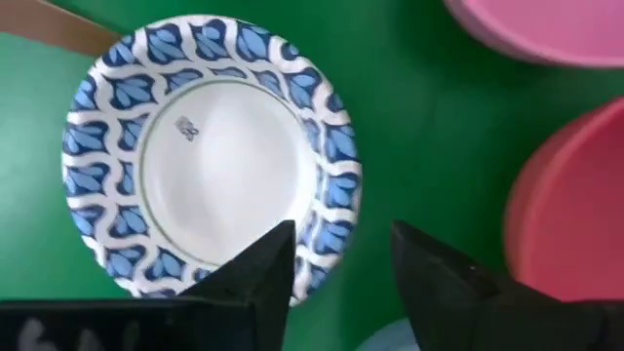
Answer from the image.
To reach the red bowl at (575, 214), the hand has to go right.
From where the picture was taken, the red bowl at (575, 214) is about 18 cm away.
